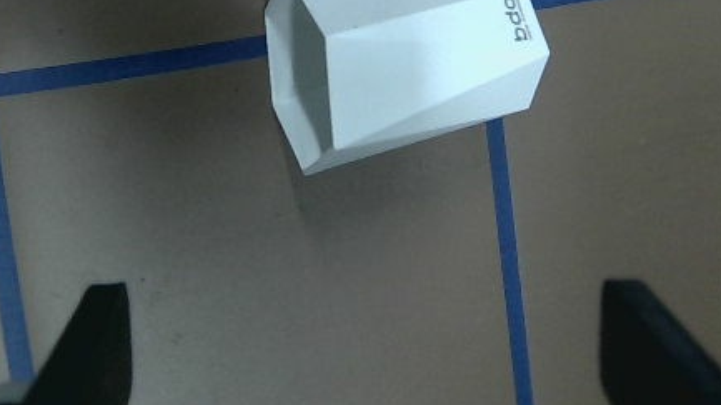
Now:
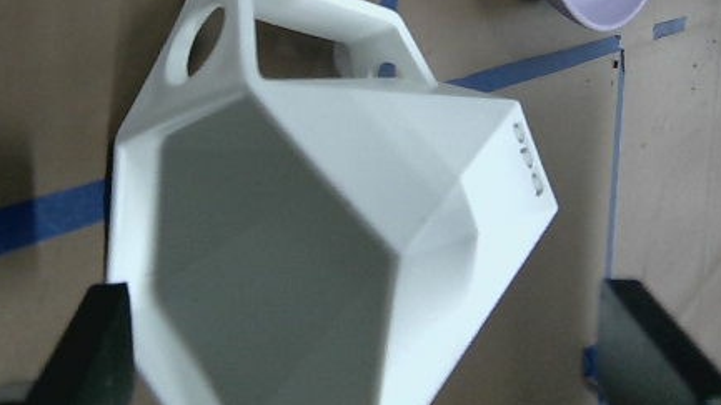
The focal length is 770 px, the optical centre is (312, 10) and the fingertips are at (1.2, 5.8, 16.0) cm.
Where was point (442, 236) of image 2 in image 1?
[377, 38]
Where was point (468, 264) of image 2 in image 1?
[408, 59]
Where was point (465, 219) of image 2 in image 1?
[407, 34]
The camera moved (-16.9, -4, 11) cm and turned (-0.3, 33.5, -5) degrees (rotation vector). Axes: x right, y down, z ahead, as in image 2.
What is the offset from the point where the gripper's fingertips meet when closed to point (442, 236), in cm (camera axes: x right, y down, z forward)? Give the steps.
Same point in image 1: (377, 38)
Lens distortion: small
With the camera's turn undone = (377, 38) rotated by (0.3, -33.5, 5) degrees = (-112, 22)
Disparity in x = -112 - 442 = -554 px
Pixels from centre = -112 - 312 = -424 px
Depth = (focal length · move right - pixels from centre · move ahead) / disparity = (770 · (-16.9) - (-424) · 11) / (-554) = (-13013 - (-4664)) / (-554) = -8349 / (-554) = 15.1 cm
Right of the camera = (x - centre x) · depth / focal length = (442 - 312) · 15.1 / 770 = 2.5 cm
Down from the camera = (y - centre y) · depth / focal length = (236 - 10) · 15.1 / 770 = 4.4 cm
Offset = (right, down, depth) - fingertips = (2.5, 4.4, 15.1) - (1.2, 5.8, 16.0) = (1.3, -1.4, -0.9) cm
Between the fingers? maybe
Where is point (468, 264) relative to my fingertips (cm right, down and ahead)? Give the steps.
Same point in image 1: (408, 59)
Lens distortion: small
With the camera's turn undone = (408, 59) rotated by (0.3, -33.5, 5) degrees = (-75, 47)
Disparity in x = -75 - 468 = -543 px
Pixels from centre = -75 - 312 = -387 px
Depth = (focal length · move right - pixels from centre · move ahead) / disparity = (770 · (-16.9) - (-387) · 11) / (-543) = (-13013 - (-4257)) / (-543) = -8756 / (-543) = 16.1 cm
Right of the camera = (x - centre x) · depth / focal length = (468 - 312) · 16.1 / 770 = 3.3 cm
Down from the camera = (y - centre y) · depth / focal length = (264 - 10) · 16.1 / 770 = 5.3 cm
Offset = (right, down, depth) - fingertips = (3.3, 5.3, 16.1) - (1.2, 5.8, 16.0) = (2.1, -0.5, 0.1) cm
Between the fingers? maybe
